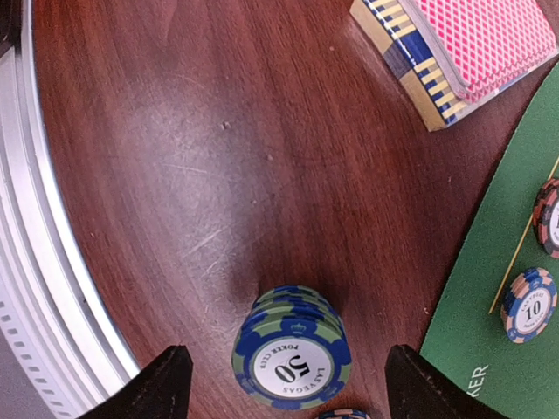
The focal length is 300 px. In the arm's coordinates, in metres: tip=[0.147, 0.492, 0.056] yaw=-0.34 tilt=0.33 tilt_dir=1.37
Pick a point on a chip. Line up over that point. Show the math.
Chip: at (528, 305)
Where the gripper would land: (288, 365)
Offset right in the image ≈ 0.127 m
Offset up in the image ≈ -0.002 m
Image right, in the arm's axes = (cos(yaw), sin(yaw)) = (cos(-0.34), sin(-0.34)) = (0.943, -0.333)
Image up, in the arm's axes = (-sin(yaw), cos(yaw)) = (0.333, 0.943)
Move = offset right * image right + offset up * image up = 0.127 * (0.943, -0.333) + (-0.002) * (0.333, 0.943) = (0.119, -0.044) m
Goal = tip + move = (0.147, 0.492) + (0.119, -0.044) = (0.266, 0.448) m
Distance to move = sqrt(0.119^2 + (-0.044)^2) = 0.127 m
Already lined up (within 0.02 m)? 0.127 >= 0.02, so no
